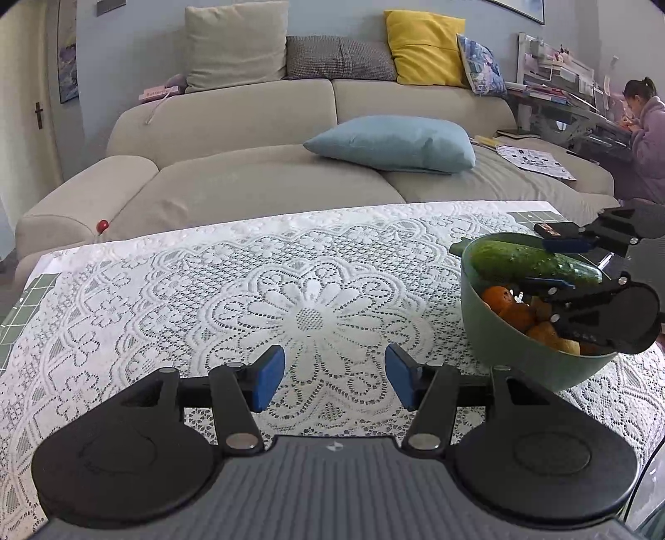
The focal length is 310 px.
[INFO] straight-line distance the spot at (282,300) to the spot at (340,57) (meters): 1.207
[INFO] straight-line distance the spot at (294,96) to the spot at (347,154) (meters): 0.553
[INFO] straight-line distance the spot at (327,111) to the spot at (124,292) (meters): 1.067
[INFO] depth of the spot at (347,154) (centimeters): 76.9
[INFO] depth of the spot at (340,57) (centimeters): 107.8
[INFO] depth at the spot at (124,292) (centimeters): 36.8
